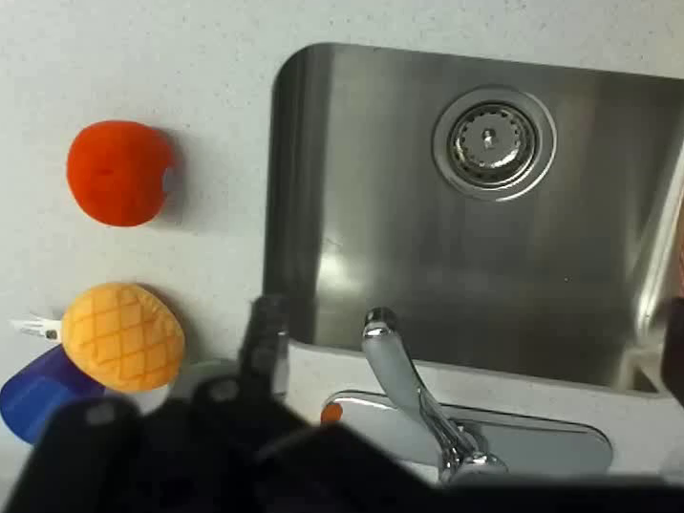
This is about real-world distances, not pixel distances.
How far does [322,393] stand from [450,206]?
212 millimetres

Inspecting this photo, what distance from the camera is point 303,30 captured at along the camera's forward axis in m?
0.509

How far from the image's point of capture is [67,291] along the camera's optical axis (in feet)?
2.077

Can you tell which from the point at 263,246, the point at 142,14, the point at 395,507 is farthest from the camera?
the point at 263,246

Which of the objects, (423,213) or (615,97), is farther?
(423,213)

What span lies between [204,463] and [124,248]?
20.50 inches

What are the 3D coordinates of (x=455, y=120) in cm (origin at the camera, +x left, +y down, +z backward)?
(-9.1, -10.9, -55.8)

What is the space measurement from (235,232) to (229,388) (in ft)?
1.570

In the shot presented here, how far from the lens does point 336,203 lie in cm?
60.0

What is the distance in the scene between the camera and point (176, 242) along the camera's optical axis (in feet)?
1.962

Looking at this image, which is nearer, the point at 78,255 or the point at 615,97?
the point at 615,97

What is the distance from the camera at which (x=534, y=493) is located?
3.77 inches

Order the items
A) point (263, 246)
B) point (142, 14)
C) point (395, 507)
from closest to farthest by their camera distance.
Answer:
point (395, 507) → point (142, 14) → point (263, 246)

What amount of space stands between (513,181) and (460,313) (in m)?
0.127

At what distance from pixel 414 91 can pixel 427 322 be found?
206 millimetres

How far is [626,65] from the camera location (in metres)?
0.495

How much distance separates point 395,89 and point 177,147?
18.1cm

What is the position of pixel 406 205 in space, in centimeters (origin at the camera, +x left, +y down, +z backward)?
(-5.5, -4.3, -59.4)

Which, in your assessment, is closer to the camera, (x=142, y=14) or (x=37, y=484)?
(x=37, y=484)

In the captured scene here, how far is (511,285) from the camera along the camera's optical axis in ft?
2.004

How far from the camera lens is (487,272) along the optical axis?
0.610 metres

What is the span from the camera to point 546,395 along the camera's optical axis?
62.4cm

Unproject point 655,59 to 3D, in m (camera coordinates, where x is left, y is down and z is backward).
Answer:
(-0.222, -0.139, -0.492)
